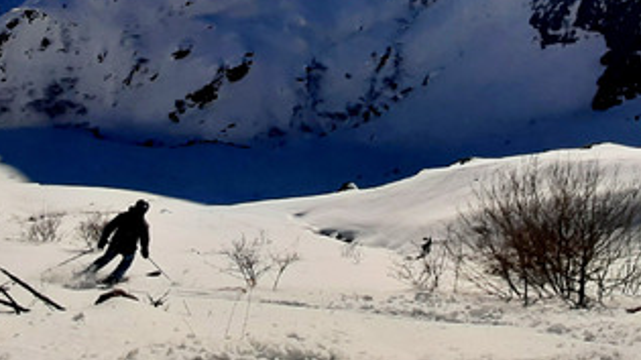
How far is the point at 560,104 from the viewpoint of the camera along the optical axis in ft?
80.5

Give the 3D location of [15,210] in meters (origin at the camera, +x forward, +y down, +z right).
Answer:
(14.58, 0.59, -6.18)

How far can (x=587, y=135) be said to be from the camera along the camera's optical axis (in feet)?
74.4

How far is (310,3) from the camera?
30.6 m

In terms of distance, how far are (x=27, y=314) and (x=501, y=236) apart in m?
5.44

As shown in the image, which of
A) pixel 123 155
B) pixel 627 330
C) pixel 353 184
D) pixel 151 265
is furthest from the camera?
pixel 123 155

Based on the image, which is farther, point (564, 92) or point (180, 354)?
point (564, 92)

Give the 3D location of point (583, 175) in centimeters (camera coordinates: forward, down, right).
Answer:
(1021, -8, 371)

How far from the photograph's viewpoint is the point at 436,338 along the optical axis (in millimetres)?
3195

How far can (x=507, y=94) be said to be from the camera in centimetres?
2576

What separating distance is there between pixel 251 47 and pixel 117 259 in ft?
72.4

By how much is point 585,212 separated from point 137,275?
13.7 ft

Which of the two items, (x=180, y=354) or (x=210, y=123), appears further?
(x=210, y=123)

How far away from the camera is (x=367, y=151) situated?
27063 millimetres

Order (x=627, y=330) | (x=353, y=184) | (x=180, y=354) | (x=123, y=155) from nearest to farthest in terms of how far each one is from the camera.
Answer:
(x=180, y=354) < (x=627, y=330) < (x=353, y=184) < (x=123, y=155)

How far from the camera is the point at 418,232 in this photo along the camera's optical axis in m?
13.5

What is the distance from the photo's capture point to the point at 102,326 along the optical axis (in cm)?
299

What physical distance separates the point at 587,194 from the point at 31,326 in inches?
218

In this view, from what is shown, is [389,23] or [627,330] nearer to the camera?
[627,330]

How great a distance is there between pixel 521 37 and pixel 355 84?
6683 millimetres

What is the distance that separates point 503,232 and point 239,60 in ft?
74.0

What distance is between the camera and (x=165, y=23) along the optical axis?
1162 inches

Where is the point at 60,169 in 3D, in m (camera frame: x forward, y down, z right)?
(24.90, -0.40, -9.05)
